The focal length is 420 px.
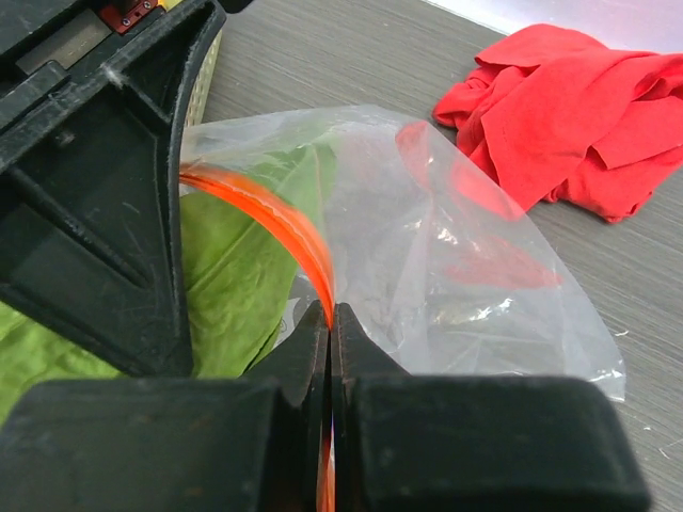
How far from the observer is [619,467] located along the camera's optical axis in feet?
0.099

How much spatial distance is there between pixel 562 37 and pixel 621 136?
12.0 cm

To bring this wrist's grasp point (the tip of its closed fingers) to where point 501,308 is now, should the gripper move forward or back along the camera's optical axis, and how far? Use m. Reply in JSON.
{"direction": "forward", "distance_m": 0.193}

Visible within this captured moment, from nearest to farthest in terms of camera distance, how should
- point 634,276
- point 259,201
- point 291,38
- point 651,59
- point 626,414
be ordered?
point 626,414, point 259,201, point 651,59, point 634,276, point 291,38

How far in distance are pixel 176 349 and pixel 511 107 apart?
1.078ft

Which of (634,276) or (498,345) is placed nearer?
(498,345)

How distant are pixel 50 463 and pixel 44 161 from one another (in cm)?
9.7

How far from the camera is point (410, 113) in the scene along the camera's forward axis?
43.6 cm

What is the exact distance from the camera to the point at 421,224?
364mm

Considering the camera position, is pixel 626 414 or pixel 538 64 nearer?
pixel 626 414

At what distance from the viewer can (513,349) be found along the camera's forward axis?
0.328m

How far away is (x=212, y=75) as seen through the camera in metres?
0.444

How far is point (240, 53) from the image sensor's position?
1.516 ft

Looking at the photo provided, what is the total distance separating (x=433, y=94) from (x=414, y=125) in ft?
0.233

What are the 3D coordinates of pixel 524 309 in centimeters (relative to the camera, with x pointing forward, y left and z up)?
(34.2, -15.5, -4.0)

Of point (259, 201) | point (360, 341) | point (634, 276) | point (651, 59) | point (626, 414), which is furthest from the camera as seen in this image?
point (634, 276)

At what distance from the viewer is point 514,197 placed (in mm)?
372

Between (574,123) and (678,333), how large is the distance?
194mm

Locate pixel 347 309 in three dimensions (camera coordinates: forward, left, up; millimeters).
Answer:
(133, -4, -15)

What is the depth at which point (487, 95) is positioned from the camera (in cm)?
37.3

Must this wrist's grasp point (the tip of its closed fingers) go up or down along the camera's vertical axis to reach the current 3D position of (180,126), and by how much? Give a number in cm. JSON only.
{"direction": "up", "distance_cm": 5.7}

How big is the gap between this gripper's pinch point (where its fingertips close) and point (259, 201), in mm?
45

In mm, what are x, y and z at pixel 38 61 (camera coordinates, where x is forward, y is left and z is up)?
(107, 77, 52)

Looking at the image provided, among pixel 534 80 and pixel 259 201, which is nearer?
pixel 259 201

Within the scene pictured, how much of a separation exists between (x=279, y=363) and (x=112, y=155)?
76 mm

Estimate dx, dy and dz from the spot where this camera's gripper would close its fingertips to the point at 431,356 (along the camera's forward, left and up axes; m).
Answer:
(0.170, -0.075, -0.055)

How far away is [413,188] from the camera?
377 millimetres
